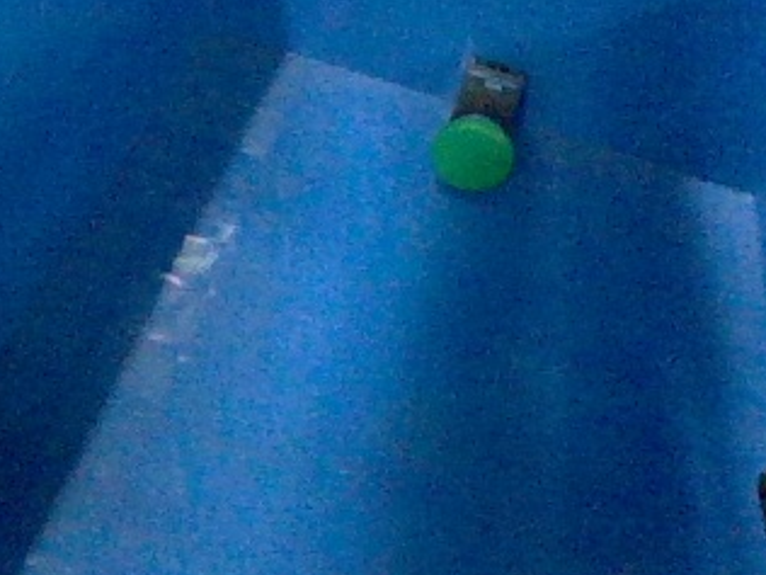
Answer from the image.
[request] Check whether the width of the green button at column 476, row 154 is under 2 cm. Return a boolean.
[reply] false
